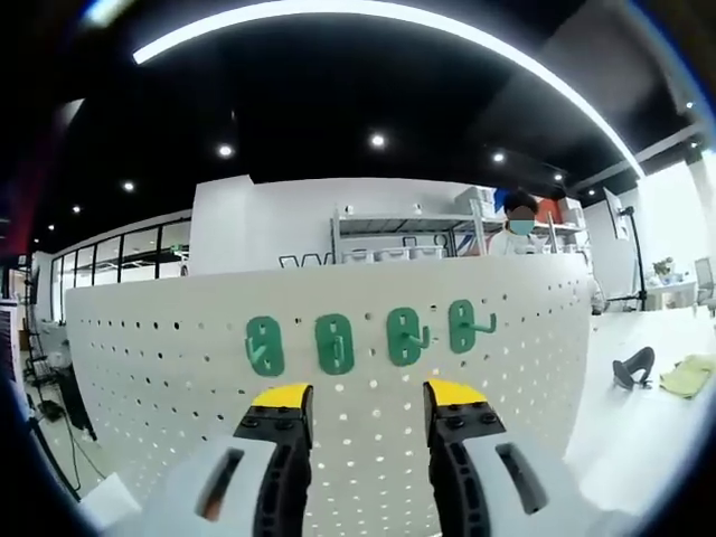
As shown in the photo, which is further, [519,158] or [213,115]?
[519,158]

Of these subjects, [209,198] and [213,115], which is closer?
[213,115]

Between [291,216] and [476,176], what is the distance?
2.733 m

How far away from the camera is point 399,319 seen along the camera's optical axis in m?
0.172

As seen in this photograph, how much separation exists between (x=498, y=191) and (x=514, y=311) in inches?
140.89

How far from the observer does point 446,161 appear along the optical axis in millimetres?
2818

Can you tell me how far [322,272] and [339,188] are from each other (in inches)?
109.15

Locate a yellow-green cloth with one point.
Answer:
(689, 376)

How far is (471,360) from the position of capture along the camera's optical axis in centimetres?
17.9

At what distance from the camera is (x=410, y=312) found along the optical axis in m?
0.173

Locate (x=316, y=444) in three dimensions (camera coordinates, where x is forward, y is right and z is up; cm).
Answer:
(15.1, -3.8, -13.6)

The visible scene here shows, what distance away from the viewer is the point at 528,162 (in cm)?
277.1

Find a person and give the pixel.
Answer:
[517, 223]

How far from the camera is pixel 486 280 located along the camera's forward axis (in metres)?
0.188

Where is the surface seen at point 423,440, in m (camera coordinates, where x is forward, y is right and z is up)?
(0.165, 0.052, -0.145)

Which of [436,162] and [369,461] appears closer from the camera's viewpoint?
[369,461]

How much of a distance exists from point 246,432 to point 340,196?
2835 millimetres

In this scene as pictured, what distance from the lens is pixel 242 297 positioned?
6.06 inches

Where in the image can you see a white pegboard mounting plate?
(168, 380)

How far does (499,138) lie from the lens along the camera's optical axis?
234.7 centimetres
